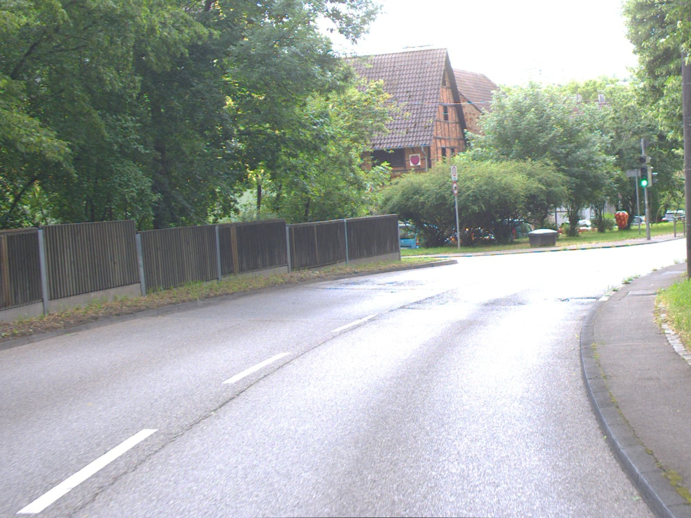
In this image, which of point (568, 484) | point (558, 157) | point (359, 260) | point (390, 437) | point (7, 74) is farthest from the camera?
point (558, 157)

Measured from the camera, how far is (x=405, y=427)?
10954mm

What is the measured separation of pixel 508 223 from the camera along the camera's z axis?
65826 millimetres

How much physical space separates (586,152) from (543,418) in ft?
192

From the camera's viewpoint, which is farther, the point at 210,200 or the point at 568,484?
the point at 210,200

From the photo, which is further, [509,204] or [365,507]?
[509,204]

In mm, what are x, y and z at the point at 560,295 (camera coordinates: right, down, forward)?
(3924, 669, 26947)

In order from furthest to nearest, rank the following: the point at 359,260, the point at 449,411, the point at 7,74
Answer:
the point at 359,260, the point at 7,74, the point at 449,411

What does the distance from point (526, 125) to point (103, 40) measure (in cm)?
4674

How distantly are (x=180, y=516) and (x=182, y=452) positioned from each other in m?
2.06

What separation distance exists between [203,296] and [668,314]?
806cm

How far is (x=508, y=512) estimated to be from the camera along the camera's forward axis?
7.86 metres

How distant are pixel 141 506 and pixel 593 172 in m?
61.6

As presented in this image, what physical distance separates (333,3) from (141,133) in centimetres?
434

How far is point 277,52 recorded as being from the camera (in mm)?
26362

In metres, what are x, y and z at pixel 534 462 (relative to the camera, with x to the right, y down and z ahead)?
(1.22, 1.30, 9.53)

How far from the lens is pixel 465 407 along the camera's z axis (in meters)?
12.1

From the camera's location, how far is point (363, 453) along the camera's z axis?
32.0ft

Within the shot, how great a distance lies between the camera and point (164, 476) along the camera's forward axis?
8.79 m

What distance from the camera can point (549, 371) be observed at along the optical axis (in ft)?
49.0

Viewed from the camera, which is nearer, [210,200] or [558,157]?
[210,200]

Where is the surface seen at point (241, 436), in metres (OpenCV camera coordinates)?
(-0.73, 1.24, 10.43)

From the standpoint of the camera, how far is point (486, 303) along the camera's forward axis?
82.4 ft
